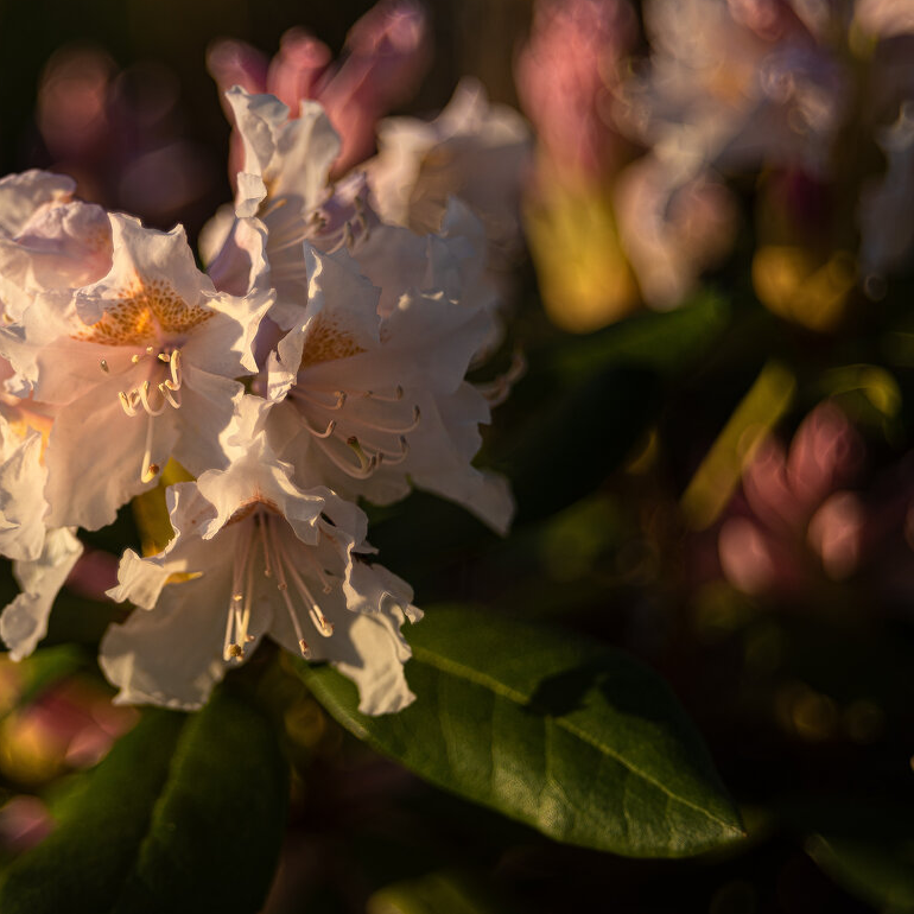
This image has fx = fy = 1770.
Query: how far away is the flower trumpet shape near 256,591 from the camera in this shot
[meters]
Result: roughly 0.339 m
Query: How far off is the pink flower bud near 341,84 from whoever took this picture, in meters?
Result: roughly 0.389 m
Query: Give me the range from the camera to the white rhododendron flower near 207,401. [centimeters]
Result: roughly 31.4 cm
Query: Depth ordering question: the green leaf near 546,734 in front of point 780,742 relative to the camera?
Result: yes
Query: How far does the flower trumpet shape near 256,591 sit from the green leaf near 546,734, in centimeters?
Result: roughly 6.0 cm
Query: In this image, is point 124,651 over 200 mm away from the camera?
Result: yes
